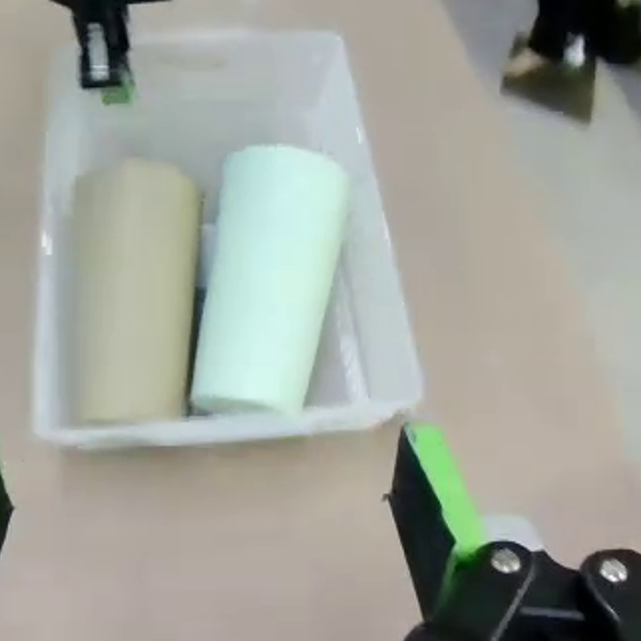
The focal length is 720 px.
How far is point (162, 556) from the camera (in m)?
0.39
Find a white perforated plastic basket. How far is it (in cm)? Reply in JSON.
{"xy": [219, 92], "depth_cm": 55.4}
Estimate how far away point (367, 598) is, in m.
0.37
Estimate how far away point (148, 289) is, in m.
0.40
